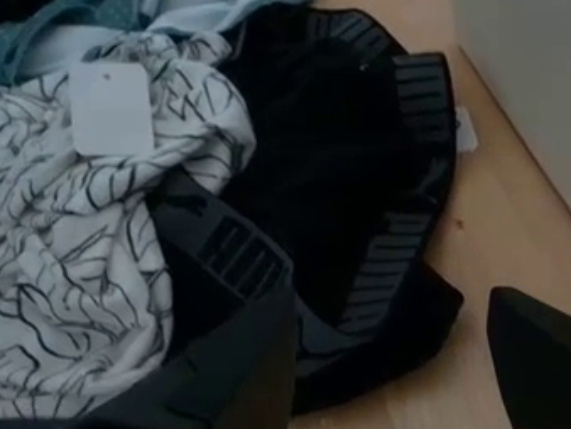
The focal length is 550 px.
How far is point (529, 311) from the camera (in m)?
0.092
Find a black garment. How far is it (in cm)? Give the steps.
Position in the image: (342, 186)
Edges: (238, 210), (445, 201)
Apparent span = √((445 - 238)² + (210 - 201)²) = 207 px
Real span ≈ 10.1 cm
Distance = focal length × real span / apparent span = 550 × 10.1 / 207 = 26.8 cm
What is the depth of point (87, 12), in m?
0.348
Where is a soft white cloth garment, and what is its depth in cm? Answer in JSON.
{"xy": [19, 222], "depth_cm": 25.7}
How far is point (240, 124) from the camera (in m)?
0.253
